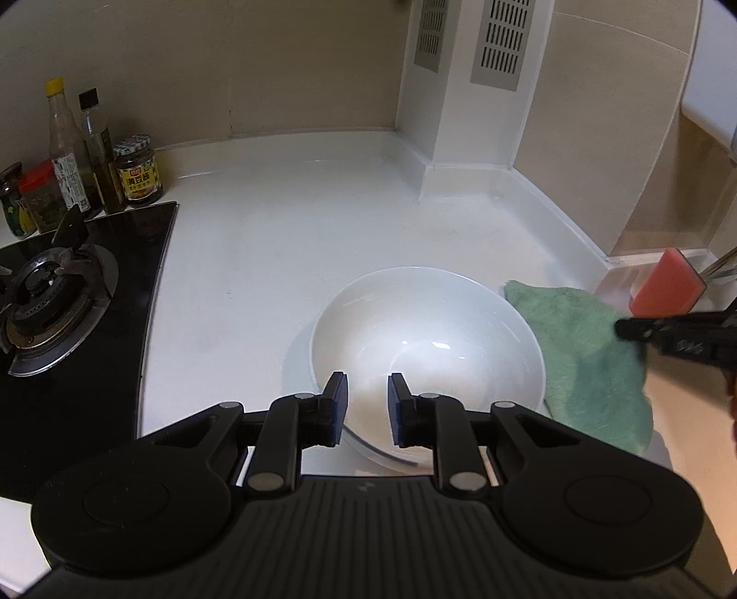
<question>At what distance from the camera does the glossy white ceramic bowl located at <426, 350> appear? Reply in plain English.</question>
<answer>The z-distance from the camera to the glossy white ceramic bowl located at <426, 350> is 287 millimeters.</answer>
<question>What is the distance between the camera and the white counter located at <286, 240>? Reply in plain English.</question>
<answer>Measured from the camera, the white counter located at <286, 240> is 398 millimeters away.</answer>
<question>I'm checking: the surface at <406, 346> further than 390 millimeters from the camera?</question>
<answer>No</answer>
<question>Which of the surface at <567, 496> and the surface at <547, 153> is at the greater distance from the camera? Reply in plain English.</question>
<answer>Checking the surface at <567, 496> against the surface at <547, 153>, the farther from the camera turns out to be the surface at <547, 153>.</answer>
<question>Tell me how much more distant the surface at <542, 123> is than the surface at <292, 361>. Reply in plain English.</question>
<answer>Depth-wise, the surface at <542, 123> exceeds the surface at <292, 361> by 114 millimeters.</answer>
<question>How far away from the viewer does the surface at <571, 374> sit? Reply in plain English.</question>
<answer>From the look of it, the surface at <571, 374> is 260 millimeters from the camera.</answer>
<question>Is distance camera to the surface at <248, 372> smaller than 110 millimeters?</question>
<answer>No</answer>
